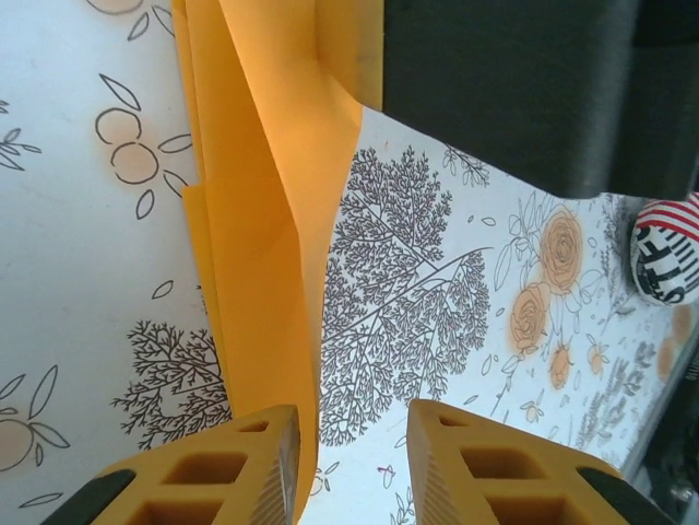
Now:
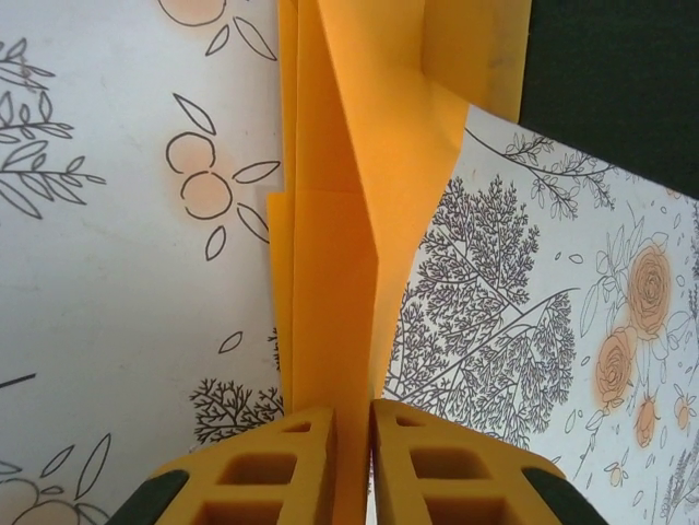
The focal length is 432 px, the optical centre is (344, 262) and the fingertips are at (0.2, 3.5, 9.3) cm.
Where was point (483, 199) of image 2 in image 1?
[396, 167]
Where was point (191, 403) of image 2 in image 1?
[129, 340]
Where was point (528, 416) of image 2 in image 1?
[445, 359]
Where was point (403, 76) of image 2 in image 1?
[302, 65]
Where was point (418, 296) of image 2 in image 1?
[336, 253]
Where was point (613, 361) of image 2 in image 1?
[527, 313]
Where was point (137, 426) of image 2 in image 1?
[80, 359]
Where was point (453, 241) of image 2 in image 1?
[368, 204]
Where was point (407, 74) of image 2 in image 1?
[306, 64]
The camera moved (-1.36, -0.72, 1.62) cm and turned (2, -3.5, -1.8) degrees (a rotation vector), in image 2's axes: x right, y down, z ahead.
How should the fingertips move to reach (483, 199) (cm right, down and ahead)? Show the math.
In image 1: (396, 167)
Lens distortion: small
With the camera's turn undone = (396, 167) rotated by (-2, 3.5, 1.8) degrees = (425, 184)
Parallax in x = 425 - 483 = -58 px
Pixels from centre = 425 - 344 = 81 px
Depth = (focal length · move right - pixels from centre · move ahead) / parallax = (432 · (-1.36) - 81 · 1.62) / (-58) = (-587.52 - 131.22) / (-58) = -718.74 / (-58) = 12.4 cm
Right of the camera = (x - centre x) · depth / focal length = (483 - 344) · 12.4 / 432 = 4.0 cm
Down from the camera = (y - centre y) · depth / focal length = (199 - 262) · 12.4 / 432 = -1.8 cm
Offset = (right, down, depth) - fingertips = (4.0, -1.8, 12.4) - (0.2, 3.5, 9.3) = (3.8, -5.3, 3.1) cm
Between the fingers? no
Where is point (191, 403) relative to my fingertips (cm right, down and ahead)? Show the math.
In image 1: (129, 340)
Lens distortion: small
With the camera's turn undone = (129, 340) rotated by (-2, 3.5, 1.8) degrees = (157, 347)
Parallax in y = 347 - 403 = -56 px
Pixels from centre = 347 - 262 = 85 px
Depth = (focal length · move down - pixels from centre · move ahead) / parallax = (432 · (-0.72) - 85 · 1.62) / (-56) = (-311.04 - 137.7) / (-56) = -448.74 / (-56) = 8.0 cm
Right of the camera = (x - centre x) · depth / focal length = (191 - 344) · 8.0 / 432 = -2.8 cm
Down from the camera = (y - centre y) · depth / focal length = (403 - 262) · 8.0 / 432 = 2.6 cm
Offset = (right, down, depth) - fingertips = (-2.8, 2.6, 8.0) - (0.2, 3.5, 9.3) = (-3.0, -0.9, -1.3) cm
Between the fingers? maybe
